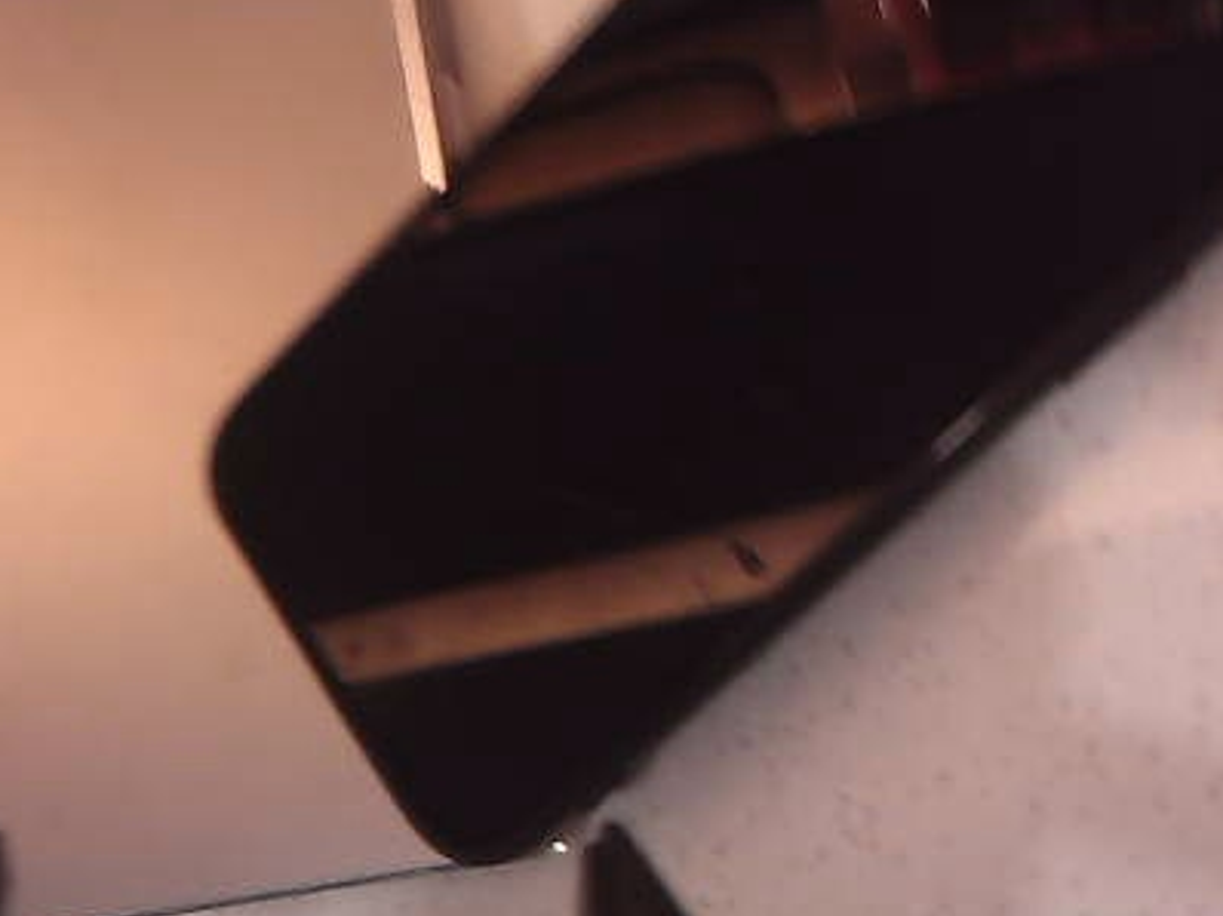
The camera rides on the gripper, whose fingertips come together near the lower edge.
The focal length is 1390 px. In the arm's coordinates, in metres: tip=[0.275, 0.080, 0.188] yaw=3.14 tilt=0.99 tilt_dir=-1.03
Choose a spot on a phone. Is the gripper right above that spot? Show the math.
Phone: at (815, 216)
Going straight down, the gripper lands at: (910, 804)
Offset right in the image ≈ 0.001 m
Offset up in the image ≈ 0.074 m
Image right, in the arm's axes = (cos(yaw), sin(yaw)) = (cos(3.14), sin(3.14)) = (-1.000, 0.002)
Image up, in the arm's axes = (-sin(yaw), cos(yaw)) = (-0.002, -1.000)
Move = offset right × image right + offset up × image up = 0.001 × (-1.000, 0.002) + 0.074 × (-0.002, -1.000) = (-0.001, -0.074) m
Goal = tip + move = (0.275, 0.080) + (-0.001, -0.074) = (0.274, 0.006) m
Length of the move = √((-0.001)² + (-0.074)²) = 0.074 m
Lined up (within 0.02 m)? 0.074 ≥ 0.02, so no
